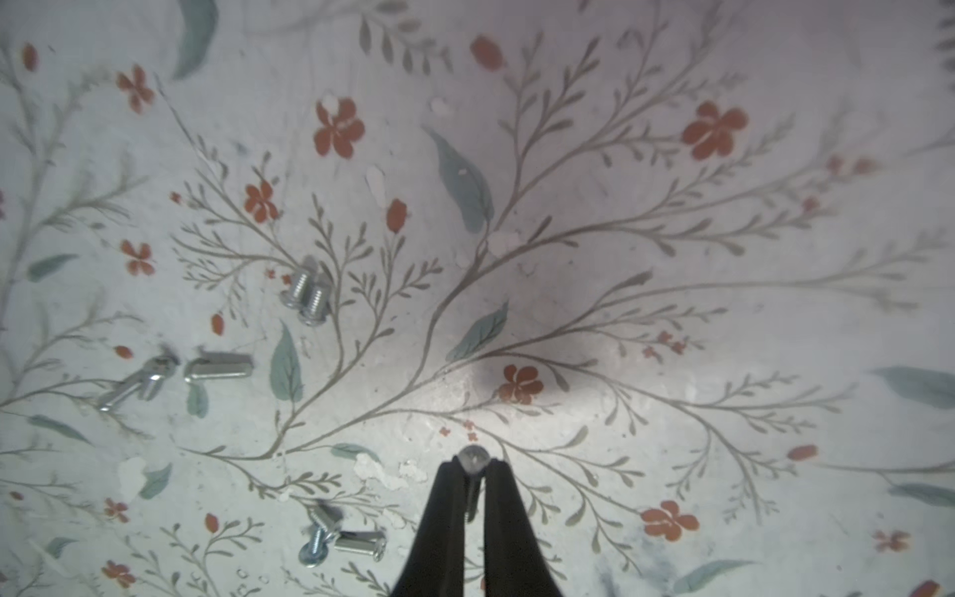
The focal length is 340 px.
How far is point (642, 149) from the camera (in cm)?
9.3
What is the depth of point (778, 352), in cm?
10.3
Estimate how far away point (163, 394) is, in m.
0.14
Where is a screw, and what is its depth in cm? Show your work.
Pixel: (290, 297)
Endpoints: (287, 307), (302, 269)
Size in the image = √((302 - 287)² + (307 - 269)²) = 41 px
True size ≈ 1.4 cm
Depth = focal length × true size / size in the image = 340 × 1.4 / 41 = 11.6 cm
